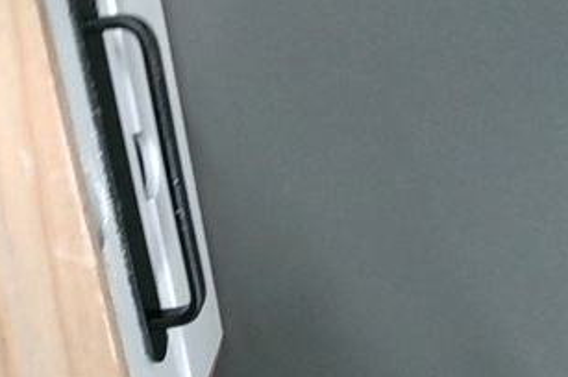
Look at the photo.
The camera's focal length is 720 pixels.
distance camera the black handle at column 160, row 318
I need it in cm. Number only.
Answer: 38.8
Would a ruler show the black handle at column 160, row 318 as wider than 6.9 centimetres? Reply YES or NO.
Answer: NO
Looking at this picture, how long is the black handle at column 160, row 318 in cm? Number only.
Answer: 16.7
